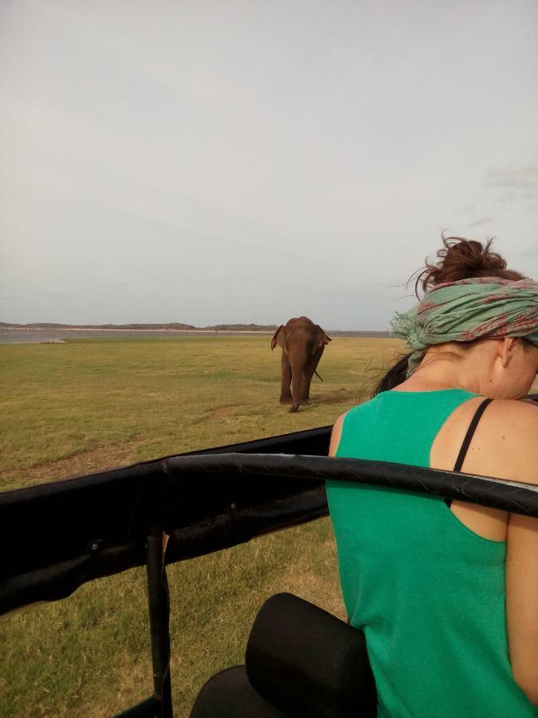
i need the depth for the black bra strap @ (x=469, y=439)
(Unit: metres)
The distance from the camera to the black bra strap @ (x=469, y=439) is 1.021 m.
